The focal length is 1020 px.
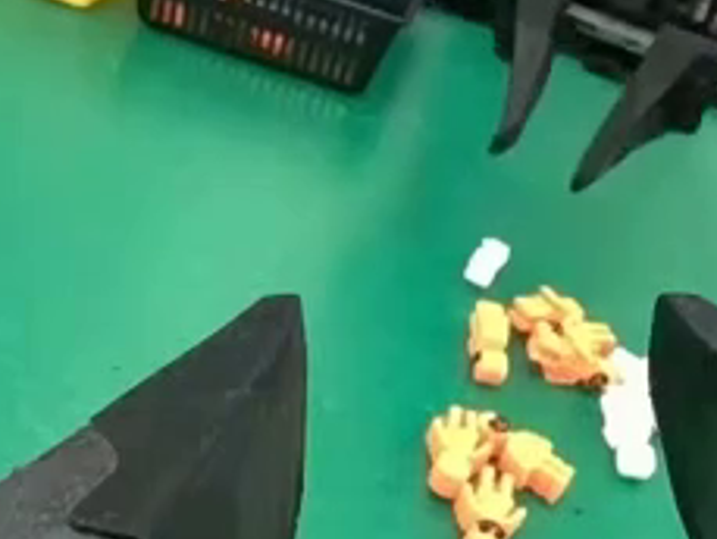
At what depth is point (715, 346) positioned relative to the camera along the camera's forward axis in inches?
3.54

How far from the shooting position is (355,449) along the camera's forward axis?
33.5 cm

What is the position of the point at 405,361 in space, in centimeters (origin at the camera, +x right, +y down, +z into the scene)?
(1.8, 3.4, 38.1)

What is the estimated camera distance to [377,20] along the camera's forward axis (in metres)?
0.53

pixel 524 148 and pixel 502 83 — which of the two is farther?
pixel 502 83

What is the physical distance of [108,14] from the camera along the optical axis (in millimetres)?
560

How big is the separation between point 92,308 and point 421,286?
137 mm

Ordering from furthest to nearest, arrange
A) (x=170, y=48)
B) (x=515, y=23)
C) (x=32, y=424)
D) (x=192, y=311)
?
(x=170, y=48), (x=515, y=23), (x=192, y=311), (x=32, y=424)

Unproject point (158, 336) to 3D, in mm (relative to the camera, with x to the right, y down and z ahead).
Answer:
(-69, 22, 355)

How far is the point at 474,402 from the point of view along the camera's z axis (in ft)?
1.22

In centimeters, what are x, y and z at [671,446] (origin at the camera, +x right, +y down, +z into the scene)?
(3.1, 1.7, 10.1)

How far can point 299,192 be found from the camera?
46.0 cm

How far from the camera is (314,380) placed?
0.36m

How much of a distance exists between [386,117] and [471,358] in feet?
0.68

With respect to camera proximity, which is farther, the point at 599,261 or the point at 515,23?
the point at 599,261

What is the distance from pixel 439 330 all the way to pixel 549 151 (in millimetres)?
213

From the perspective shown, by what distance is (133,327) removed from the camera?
35.4 centimetres

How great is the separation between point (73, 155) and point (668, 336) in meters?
0.37

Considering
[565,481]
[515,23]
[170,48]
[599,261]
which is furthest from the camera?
[170,48]

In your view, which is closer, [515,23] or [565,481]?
[565,481]

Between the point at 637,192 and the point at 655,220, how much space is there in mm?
29

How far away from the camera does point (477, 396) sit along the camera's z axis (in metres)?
0.37

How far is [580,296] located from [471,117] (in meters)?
0.17
